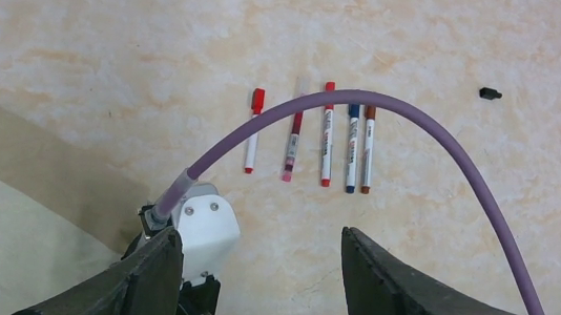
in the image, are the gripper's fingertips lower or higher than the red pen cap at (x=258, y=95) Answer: In the image, the gripper's fingertips appear lower than the red pen cap at (x=258, y=95).
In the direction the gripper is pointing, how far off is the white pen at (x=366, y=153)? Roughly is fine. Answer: Something like 29 centimeters.
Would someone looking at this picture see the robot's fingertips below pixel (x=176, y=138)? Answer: Yes.
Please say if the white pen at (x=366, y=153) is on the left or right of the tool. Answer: I'd say right.
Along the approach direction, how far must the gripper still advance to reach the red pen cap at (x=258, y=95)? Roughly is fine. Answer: Still 32 centimeters.
